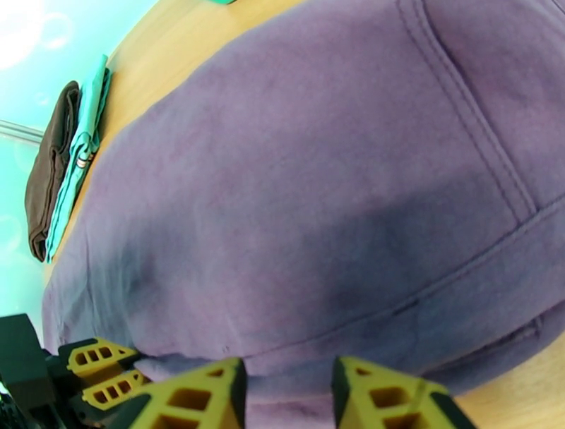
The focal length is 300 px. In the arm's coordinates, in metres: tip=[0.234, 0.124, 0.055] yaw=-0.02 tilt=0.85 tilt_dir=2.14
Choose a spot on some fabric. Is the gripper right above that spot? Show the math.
Fabric: pixel (348, 186)
Going straight down, the gripper lands at: (336, 350)
Offset right in the image ~ 0.010 m
Offset up in the image ~ 0.068 m
Image right, in the arm's axes = (cos(yaw), sin(yaw)) = (cos(-0.02), sin(-0.02)) = (1.000, -0.020)
Image up, in the arm's axes = (-sin(yaw), cos(yaw)) = (0.020, 1.000)
Move = offset right * image right + offset up * image up = 0.010 * (1.000, -0.020) + 0.068 * (0.020, 1.000) = (0.011, 0.068) m
Target = tip + move = (0.234, 0.124) + (0.011, 0.068) = (0.245, 0.192) m
Distance to move = sqrt(0.011**2 + 0.068**2) = 0.069 m
Lined up (within 0.02 m)? 0.069 >= 0.02, so no
